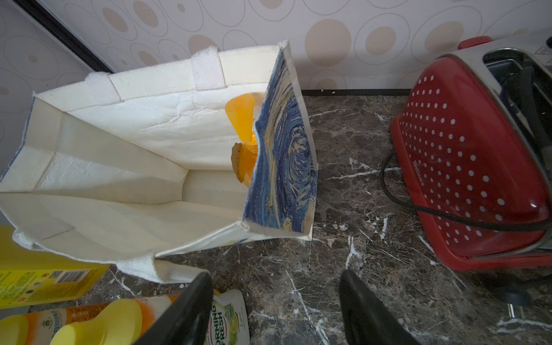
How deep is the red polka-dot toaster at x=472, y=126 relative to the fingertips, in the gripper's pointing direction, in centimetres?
In the pointing direction, the distance still to close between the jaws and the red polka-dot toaster at x=472, y=126 is 15.0cm.
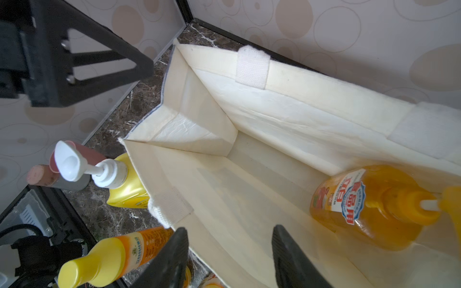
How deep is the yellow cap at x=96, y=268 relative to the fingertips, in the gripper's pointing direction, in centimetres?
In the pointing direction, the distance still to close between the jaws and the yellow cap at x=96, y=268 is 5.0cm.
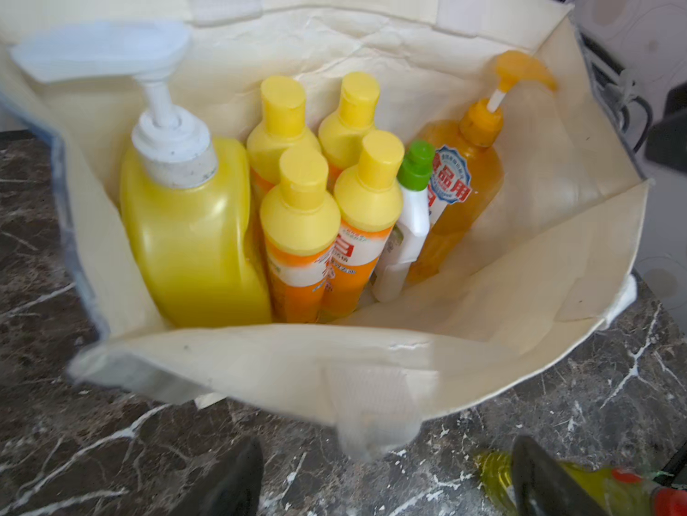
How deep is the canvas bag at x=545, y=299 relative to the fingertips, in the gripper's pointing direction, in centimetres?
In the pointing direction, the distance still to close between the jaws and the canvas bag at x=545, y=299 is 13.9cm.
